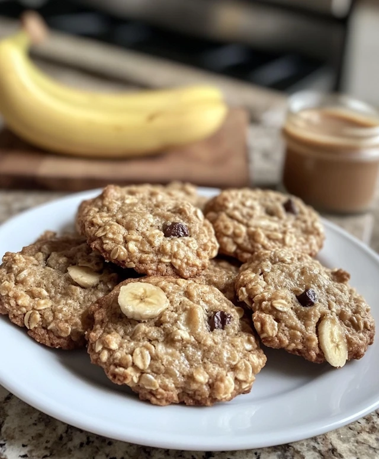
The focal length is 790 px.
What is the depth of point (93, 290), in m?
0.38
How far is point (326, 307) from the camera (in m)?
0.37
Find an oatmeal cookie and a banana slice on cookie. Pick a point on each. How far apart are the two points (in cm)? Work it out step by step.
Oatmeal cookie: pixel (174, 342), depth: about 34.7 cm
Banana slice on cookie: pixel (142, 300), depth: about 35.4 cm
Offset in the image plane: about 2.3 cm
Depth offset = 35.4 - 34.7 = 0.7 cm
Total distance = sqrt(offset in the image plane^2 + depth offset^2) = sqrt(2.3^2 + 0.7^2) = 2.4 cm
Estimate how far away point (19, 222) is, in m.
0.45
